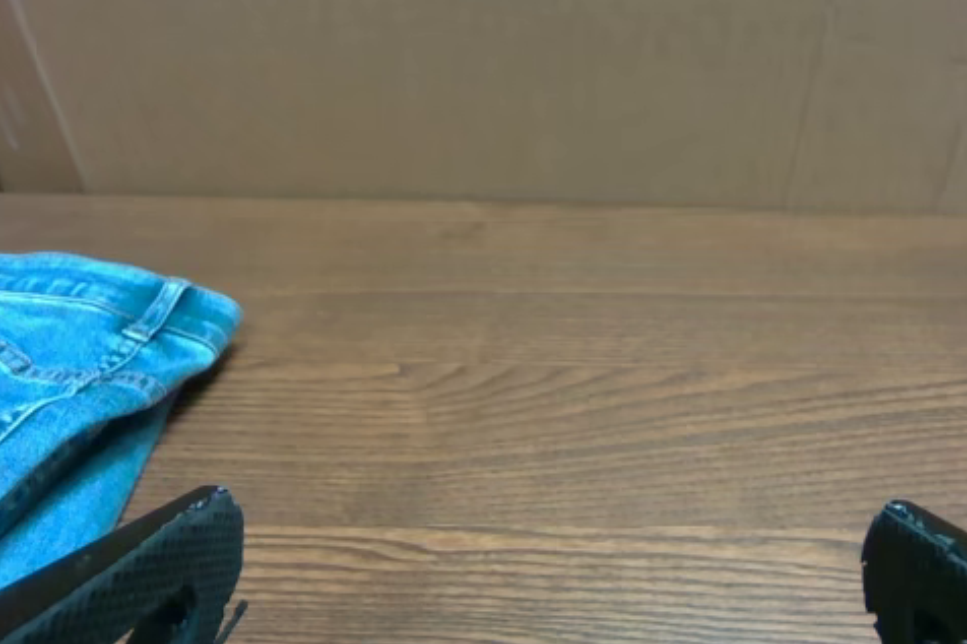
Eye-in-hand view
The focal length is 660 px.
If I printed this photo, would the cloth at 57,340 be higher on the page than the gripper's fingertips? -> Yes.
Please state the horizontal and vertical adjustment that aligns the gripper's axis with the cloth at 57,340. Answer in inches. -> It's 10 inches to the left and 4 inches down in the gripper's frame.
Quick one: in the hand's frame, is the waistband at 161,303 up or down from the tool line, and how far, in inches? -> The gripper should go 4 inches down.
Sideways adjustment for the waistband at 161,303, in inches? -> 9 inches to the left, more or less.
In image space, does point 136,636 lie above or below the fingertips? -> Point 136,636 appears below the fingertips in the 2D image.
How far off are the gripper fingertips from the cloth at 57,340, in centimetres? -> 35 centimetres in a straight line.
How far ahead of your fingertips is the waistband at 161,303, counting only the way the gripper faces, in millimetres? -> 255 millimetres from the fingertips.
